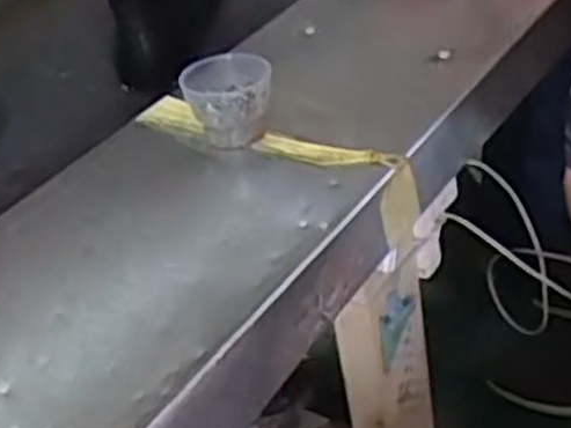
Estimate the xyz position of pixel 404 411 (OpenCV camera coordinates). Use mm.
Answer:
(131, 215, 1021)

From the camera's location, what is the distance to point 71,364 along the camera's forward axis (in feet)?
1.68

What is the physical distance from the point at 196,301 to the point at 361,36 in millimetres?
358

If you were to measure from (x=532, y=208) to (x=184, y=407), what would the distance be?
2.327ft

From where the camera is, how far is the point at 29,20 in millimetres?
1079

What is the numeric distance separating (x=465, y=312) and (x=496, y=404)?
0.28 metres

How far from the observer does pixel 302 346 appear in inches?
21.38

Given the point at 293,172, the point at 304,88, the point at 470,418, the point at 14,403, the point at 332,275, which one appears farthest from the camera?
the point at 470,418

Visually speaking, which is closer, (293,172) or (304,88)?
(293,172)

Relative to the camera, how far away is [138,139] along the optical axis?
0.69 m

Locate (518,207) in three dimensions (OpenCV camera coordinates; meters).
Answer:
(0.272, -0.007, 1.066)

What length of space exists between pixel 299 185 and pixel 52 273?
0.538 ft

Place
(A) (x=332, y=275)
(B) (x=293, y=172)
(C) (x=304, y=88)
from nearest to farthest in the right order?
(A) (x=332, y=275) < (B) (x=293, y=172) < (C) (x=304, y=88)

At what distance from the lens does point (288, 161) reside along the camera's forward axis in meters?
0.63

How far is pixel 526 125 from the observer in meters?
1.01

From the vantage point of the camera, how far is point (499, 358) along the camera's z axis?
1649mm

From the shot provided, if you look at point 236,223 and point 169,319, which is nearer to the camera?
point 169,319

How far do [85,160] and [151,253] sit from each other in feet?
0.44

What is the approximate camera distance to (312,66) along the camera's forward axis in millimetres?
817

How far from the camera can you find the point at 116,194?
2.062 feet

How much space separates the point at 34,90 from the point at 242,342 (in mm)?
473

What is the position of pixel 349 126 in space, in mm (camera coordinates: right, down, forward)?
(56, -77, 805)
